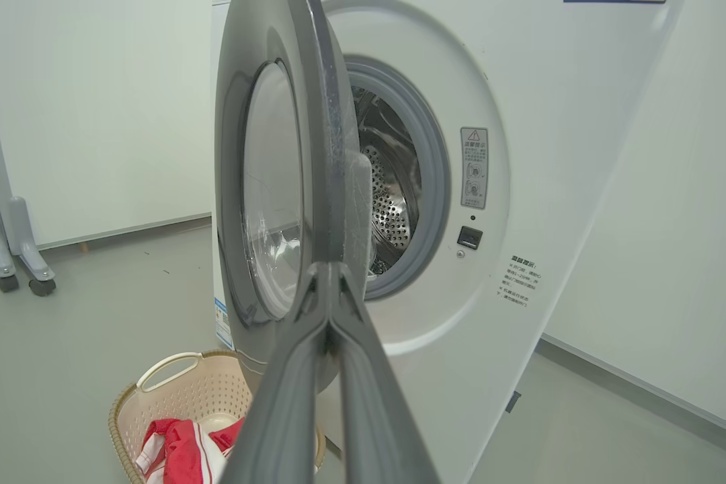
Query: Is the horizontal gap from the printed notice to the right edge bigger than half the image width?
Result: No
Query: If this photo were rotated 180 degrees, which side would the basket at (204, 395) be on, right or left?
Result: Right
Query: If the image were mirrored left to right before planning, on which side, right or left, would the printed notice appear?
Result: Left
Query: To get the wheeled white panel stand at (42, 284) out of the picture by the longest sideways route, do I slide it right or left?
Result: Right
